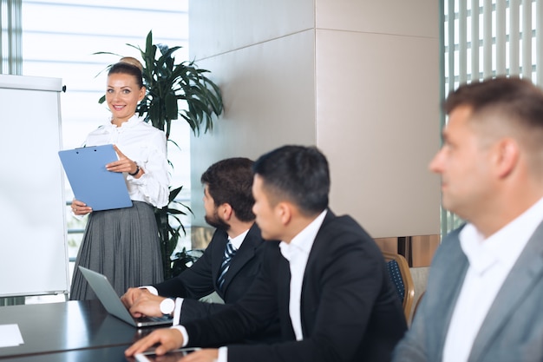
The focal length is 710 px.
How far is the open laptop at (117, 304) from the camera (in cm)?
238.7
